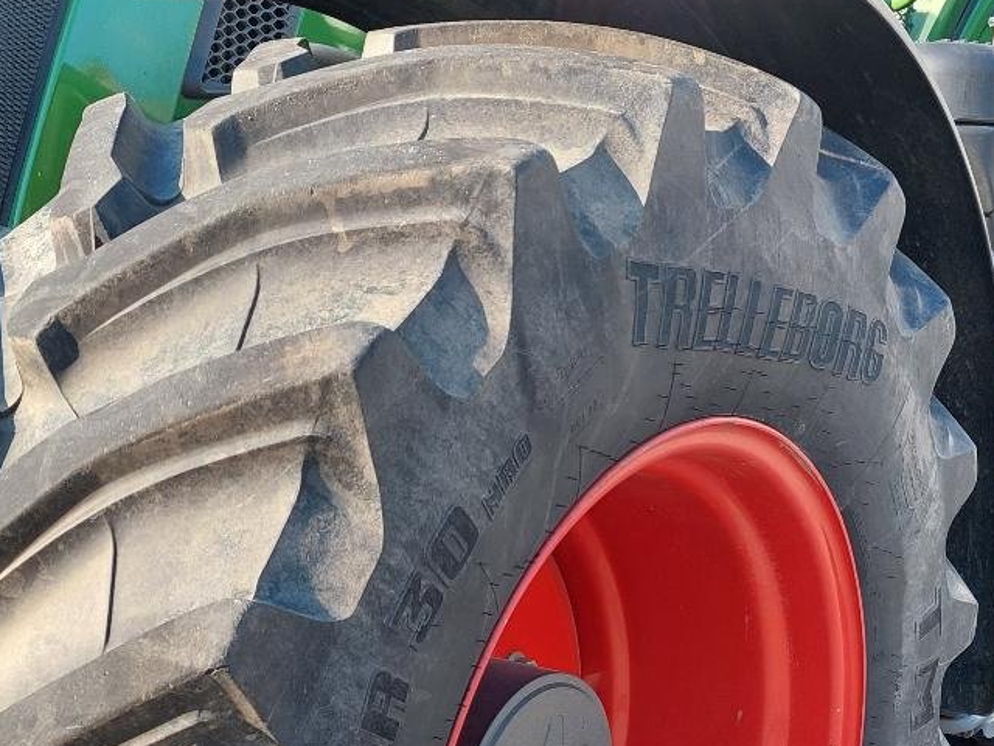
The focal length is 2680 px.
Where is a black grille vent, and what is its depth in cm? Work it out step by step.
Position in the image: (233, 39)
Edge pixels: (187, 83), (288, 3)
Size in pixels = sqrt((288 - 187)^2 + (83 - 3)^2) = 129 px
True size ≈ 14.9 cm
Depth = focal length * true size / size in pixels = 2680 * 14.9 / 129 = 309.6 cm
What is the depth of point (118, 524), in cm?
223.4
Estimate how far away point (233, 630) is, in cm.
216.0
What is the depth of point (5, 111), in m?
2.994
